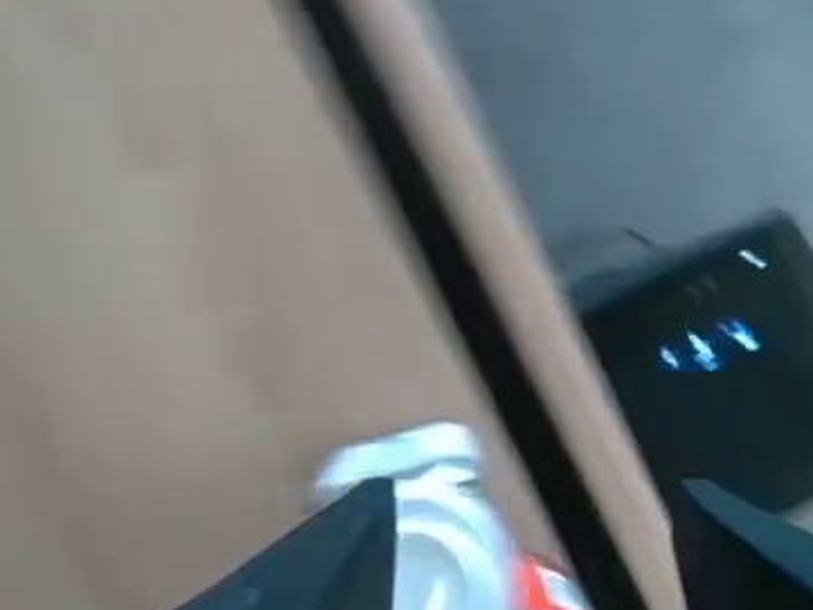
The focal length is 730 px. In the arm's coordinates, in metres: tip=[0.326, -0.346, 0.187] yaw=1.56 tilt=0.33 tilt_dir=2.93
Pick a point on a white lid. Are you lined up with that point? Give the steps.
White lid: at (453, 541)
Going straight down, the gripper lands at: (473, 423)
Error right in the picture ~ -0.012 m
Error up in the picture ~ -0.015 m
Picture right, in the arm's axes = (cos(yaw), sin(yaw)) = (cos(1.56), sin(1.56)) = (0.011, 1.000)
Picture up, in the arm's axes = (-sin(yaw), cos(yaw)) = (-1.000, 0.011)
Move = error right * picture right + error up * picture up = -0.012 * (0.011, 1.000) + (-0.015) * (-1.000, 0.011) = (0.015, -0.012) m
New position = tip + move = (0.326, -0.346) + (0.015, -0.012) = (0.341, -0.358) m
Distance to move = sqrt(0.015**2 + (-0.012)**2) = 0.019 m
Lined up (within 0.02 m)? 0.019 < 0.02, so yes
